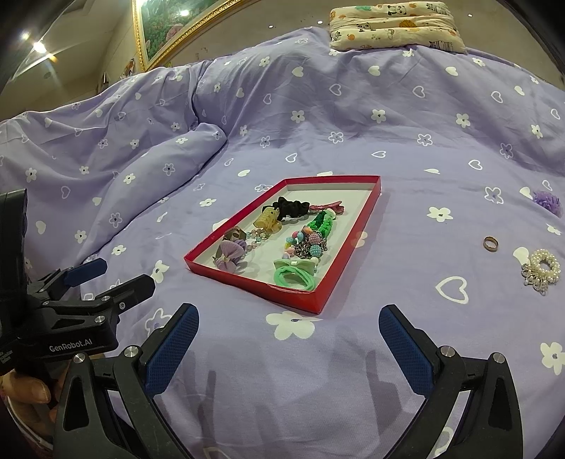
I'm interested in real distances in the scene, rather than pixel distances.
Euclidean pixel (341,131)–pixel (345,373): 581 millimeters.
Euclidean pixel (320,234)–pixel (288,428): 209 millimeters.
Euclidean pixel (251,312)–pixel (310,271): 75 millimeters.
